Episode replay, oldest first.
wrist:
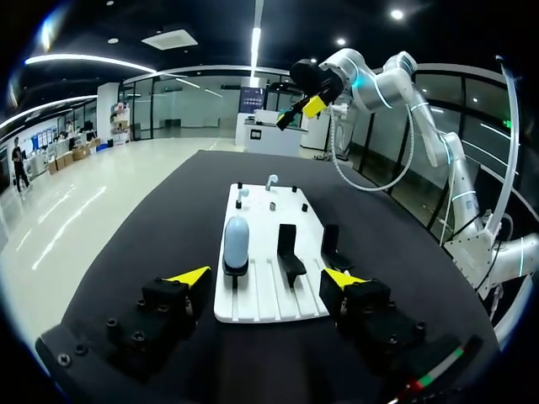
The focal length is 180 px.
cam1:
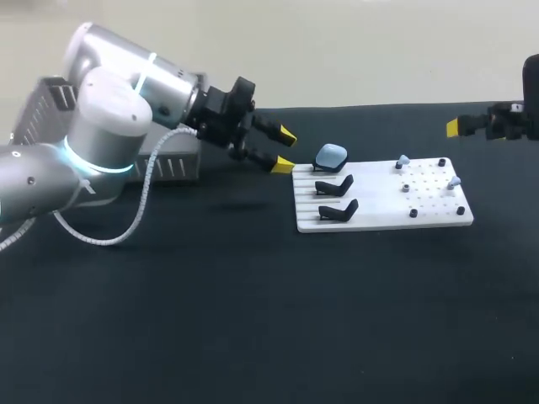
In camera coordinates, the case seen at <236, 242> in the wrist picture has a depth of sixteen centimetres.
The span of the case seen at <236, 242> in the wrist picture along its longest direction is six centimetres.
